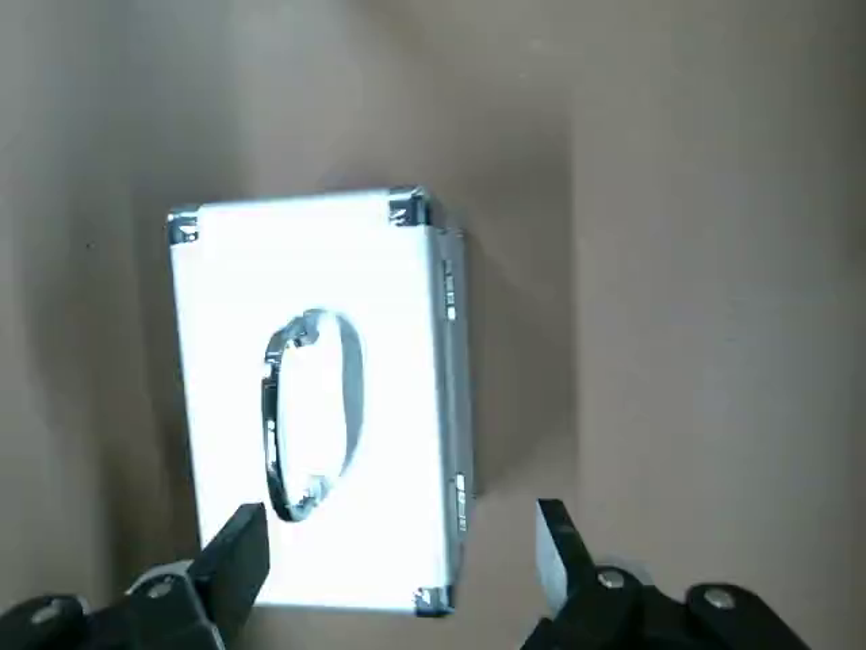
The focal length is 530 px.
> Forward gap along the gripper's pointing direction between gripper tips and the chrome carry handle? Give it in centimeters. Round it. Say it as you would aloud.
fourteen centimetres
> Estimate the camera's range to the case. Give it in centimeters. Round it. Say it as you would aloud.
twenty-nine centimetres
> how far up or down should you move the gripper, in its own frame, to line up on the chrome carry handle? Give it in centimeters. Round it. Say it as you would aloud.
four centimetres up
> How far is the case laterally from where the fingertips are? Give it in centimeters. Round it. Say it as you would aloud.
six centimetres to the left
> how far is the case off the gripper line vertically in the hand cam
Give it in centimeters. Round it. Say it as you would aloud.
five centimetres up
